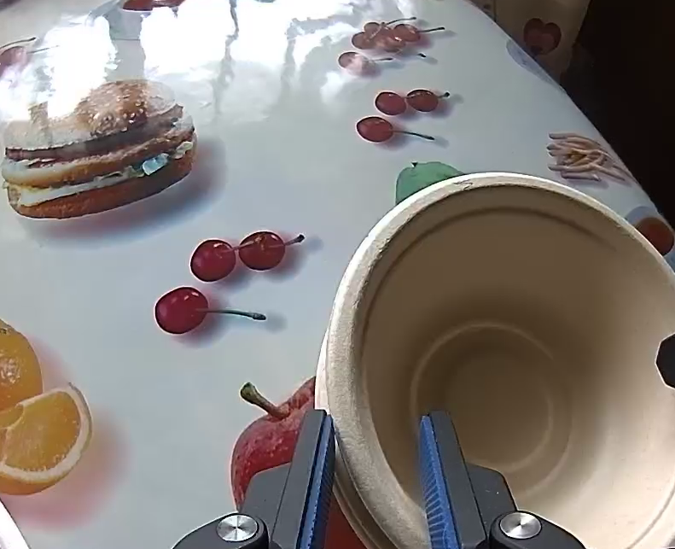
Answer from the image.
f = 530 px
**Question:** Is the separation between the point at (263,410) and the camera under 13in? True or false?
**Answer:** True.

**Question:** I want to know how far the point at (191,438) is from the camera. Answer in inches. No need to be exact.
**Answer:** Approximately 7in.

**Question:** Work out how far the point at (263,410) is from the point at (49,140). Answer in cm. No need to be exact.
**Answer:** Approximately 16cm.

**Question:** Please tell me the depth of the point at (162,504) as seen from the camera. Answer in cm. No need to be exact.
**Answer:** Approximately 16cm.

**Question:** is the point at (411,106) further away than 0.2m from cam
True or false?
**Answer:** True.

